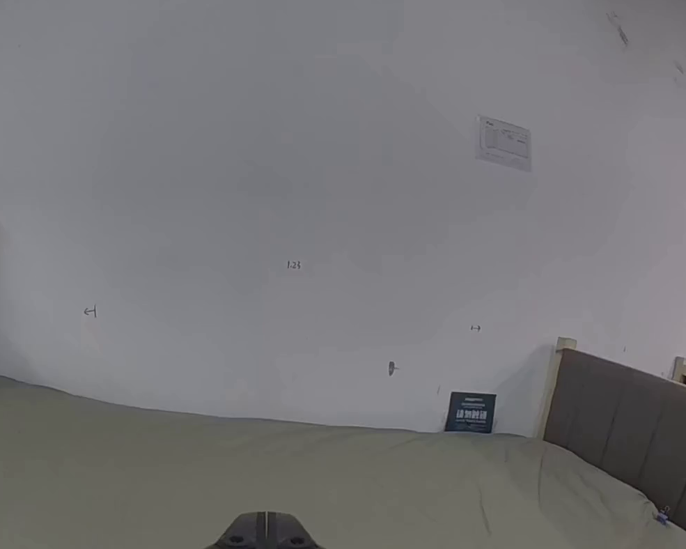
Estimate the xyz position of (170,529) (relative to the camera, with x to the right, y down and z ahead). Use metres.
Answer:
(-0.261, 0.396, 0.486)

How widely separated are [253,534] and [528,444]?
4.221 ft

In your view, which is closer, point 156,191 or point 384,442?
point 384,442

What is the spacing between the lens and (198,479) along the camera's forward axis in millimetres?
668

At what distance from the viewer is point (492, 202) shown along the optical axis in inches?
50.57

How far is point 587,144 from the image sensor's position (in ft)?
4.443

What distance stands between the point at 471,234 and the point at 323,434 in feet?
2.557

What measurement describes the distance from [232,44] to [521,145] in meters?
1.030

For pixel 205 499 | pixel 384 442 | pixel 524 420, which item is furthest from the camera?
pixel 524 420

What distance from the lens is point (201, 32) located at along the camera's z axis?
115.6 cm

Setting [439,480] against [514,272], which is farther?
[514,272]

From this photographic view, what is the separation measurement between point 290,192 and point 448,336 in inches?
26.30

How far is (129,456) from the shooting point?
697 millimetres

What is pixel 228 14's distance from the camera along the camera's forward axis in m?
1.170

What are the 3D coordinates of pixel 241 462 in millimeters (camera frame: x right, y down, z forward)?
(-216, 410, 779)

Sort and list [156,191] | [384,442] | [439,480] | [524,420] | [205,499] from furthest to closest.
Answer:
[524,420] → [156,191] → [384,442] → [439,480] → [205,499]

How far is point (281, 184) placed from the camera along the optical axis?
46.70 inches

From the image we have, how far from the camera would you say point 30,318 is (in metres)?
1.048

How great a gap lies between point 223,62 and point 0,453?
128.2 centimetres

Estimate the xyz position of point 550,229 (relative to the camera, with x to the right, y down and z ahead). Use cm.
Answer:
(74.3, -18.2, 131.7)

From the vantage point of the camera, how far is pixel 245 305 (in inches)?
45.62

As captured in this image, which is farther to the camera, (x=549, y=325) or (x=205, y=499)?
(x=549, y=325)

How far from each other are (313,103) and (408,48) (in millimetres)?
408
